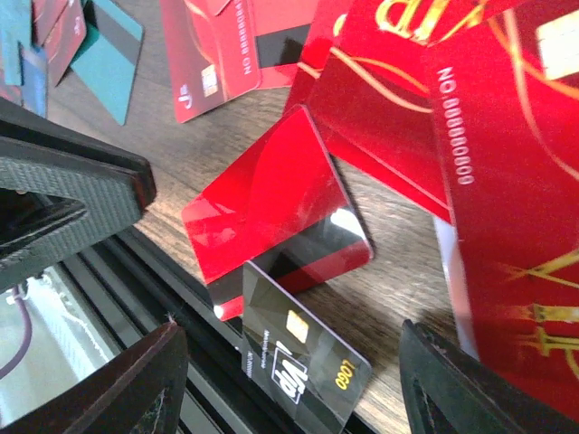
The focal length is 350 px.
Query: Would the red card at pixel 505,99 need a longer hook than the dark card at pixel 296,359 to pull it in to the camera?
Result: no
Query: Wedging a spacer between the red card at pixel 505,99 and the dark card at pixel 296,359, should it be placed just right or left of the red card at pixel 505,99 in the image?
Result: left
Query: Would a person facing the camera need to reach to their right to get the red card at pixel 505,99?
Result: no
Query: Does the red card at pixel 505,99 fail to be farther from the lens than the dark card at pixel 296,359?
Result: yes
